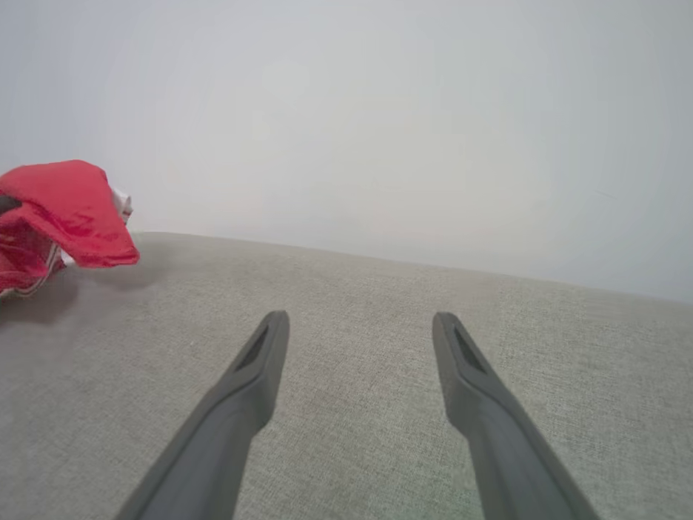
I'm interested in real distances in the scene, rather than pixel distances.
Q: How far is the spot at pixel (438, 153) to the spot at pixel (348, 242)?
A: 0.203 m
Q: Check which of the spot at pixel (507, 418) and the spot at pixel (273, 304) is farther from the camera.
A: The spot at pixel (273, 304)
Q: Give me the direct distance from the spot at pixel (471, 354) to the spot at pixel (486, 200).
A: 0.434 m
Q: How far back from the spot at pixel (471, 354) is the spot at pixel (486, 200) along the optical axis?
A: 0.393 m
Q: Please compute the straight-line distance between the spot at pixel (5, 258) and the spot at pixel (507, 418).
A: 0.405 m
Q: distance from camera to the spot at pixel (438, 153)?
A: 0.482 m
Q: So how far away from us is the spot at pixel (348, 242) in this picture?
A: 0.602 m
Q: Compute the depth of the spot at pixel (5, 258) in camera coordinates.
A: 0.312 m
